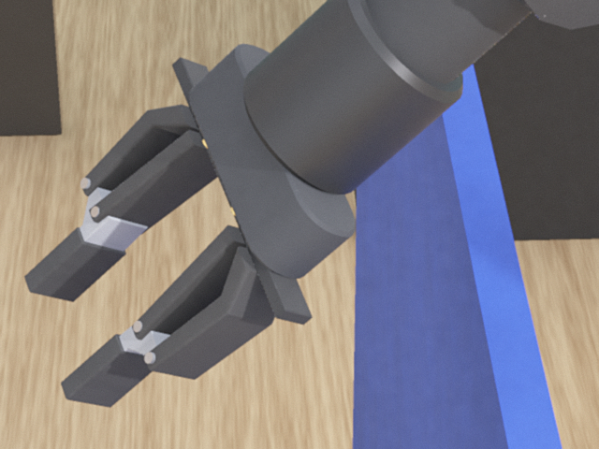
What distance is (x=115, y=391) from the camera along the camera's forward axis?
87.2cm

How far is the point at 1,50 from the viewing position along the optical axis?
9.626ft

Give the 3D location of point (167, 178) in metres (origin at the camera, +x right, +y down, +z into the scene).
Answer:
(-0.053, -0.019, 0.858)

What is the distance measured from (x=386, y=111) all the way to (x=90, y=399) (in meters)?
0.18

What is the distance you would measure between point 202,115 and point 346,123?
0.08 m

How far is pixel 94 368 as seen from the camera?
0.86 metres

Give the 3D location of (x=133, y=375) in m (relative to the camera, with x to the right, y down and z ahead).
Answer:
(-0.068, 0.061, 0.867)

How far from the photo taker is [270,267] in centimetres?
80.8

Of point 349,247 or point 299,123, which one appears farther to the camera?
point 349,247

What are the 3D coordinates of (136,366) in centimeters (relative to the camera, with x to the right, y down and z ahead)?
(-6.6, 5.7, 86.1)

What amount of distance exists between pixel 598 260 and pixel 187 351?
6.430 ft

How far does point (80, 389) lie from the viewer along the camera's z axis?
861 millimetres

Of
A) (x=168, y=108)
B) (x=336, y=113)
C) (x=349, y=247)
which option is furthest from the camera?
(x=349, y=247)

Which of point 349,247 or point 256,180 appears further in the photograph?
point 349,247

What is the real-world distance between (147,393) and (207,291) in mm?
1681

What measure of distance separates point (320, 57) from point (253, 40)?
8.159 ft

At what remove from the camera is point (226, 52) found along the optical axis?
322.5cm

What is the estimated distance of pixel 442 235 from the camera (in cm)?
102.7

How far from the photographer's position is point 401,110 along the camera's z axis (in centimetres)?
78.2

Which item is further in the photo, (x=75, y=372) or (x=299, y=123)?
(x=75, y=372)

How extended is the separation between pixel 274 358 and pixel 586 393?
0.37 meters

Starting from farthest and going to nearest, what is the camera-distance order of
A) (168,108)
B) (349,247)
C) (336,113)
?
(349,247) → (168,108) → (336,113)

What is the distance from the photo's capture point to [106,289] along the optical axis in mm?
2686
